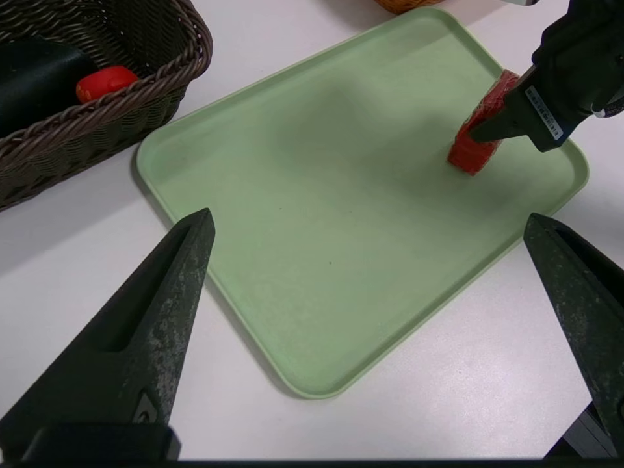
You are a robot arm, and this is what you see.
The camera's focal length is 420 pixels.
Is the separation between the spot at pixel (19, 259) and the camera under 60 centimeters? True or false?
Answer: true
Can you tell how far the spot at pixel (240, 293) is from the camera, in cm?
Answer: 33.8 centimeters
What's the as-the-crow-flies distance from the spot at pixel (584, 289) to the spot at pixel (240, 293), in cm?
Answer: 27.6 centimeters
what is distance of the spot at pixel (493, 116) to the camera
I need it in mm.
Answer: 328 millimeters
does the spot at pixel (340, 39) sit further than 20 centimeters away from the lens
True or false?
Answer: true
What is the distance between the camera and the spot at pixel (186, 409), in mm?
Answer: 305 millimeters
